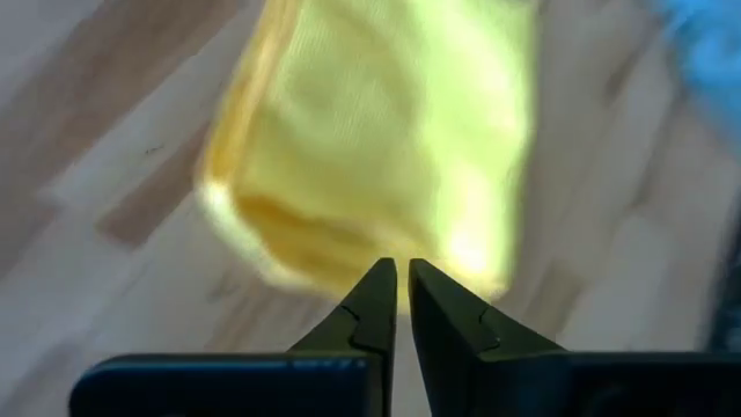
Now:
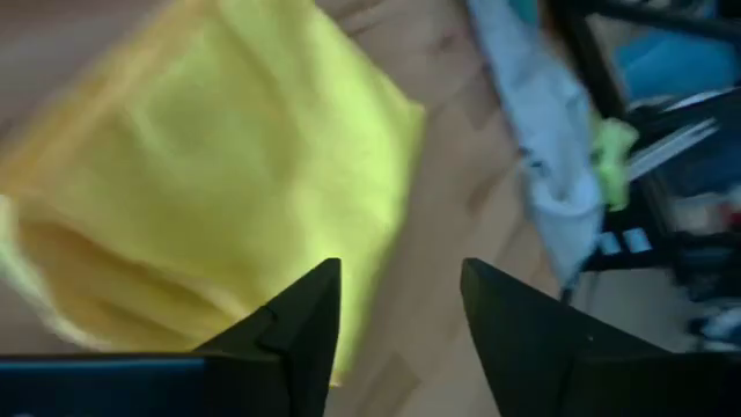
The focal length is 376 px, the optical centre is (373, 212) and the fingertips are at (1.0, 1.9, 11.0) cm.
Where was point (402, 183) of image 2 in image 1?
[526, 88]
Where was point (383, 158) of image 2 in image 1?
[500, 68]
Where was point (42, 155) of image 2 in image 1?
[229, 146]
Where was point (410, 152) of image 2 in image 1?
[528, 53]
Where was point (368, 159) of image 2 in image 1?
[484, 75]
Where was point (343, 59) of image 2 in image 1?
out of view
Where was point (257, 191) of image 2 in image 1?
[389, 139]
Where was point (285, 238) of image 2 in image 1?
[421, 173]
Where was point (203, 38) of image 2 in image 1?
[306, 13]
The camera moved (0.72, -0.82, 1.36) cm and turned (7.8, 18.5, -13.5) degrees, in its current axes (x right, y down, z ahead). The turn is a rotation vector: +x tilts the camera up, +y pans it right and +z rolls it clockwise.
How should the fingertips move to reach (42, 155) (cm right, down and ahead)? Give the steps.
Match in image 1: (229, 146)
Lens distortion: too large to triangulate
Depth by eye: about 14.5 cm
Right of the camera = (x - centre x) * depth / focal length = (42 - 373) * 14.5 / 376 = -12.8 cm
Down from the camera = (y - centre y) * depth / focal length = (155 - 212) * 14.5 / 376 = -2.2 cm
From the fingertips = (right, down, depth) - fingertips = (-12.8, -2.2, 14.5) - (1.0, 1.9, 11.0) = (-13.8, -4.1, 3.5) cm
Is that point where the fingertips would close? no
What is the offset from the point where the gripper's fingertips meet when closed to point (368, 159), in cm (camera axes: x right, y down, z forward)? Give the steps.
Match in image 1: (484, 75)
Lens distortion: small
Without the rotation = (484, 75) rotated by (-7.8, -18.5, 13.5) degrees = (379, 149)
Disparity in x = 379 - 368 = 11 px
Pixels from centre = 379 - 373 = 6 px
Depth = (focal length * move right - pixels from centre * move ahead) / disparity = (376 * 0.72 - 6 * 1.36) / 11 = (270.72 - 8.16) / 11 = 262.56 / 11 = 23.9 cm
Right of the camera = (x - centre x) * depth / focal length = (368 - 373) * 23.9 / 376 = -0.3 cm
Down from the camera = (y - centre y) * depth / focal length = (159 - 212) * 23.9 / 376 = -3.4 cm
From the fingertips = (right, down, depth) - fingertips = (-0.3, -3.4, 23.9) - (1.0, 1.9, 11.0) = (-1.3, -5.3, 12.9) cm
Is that point where the fingertips would close? no
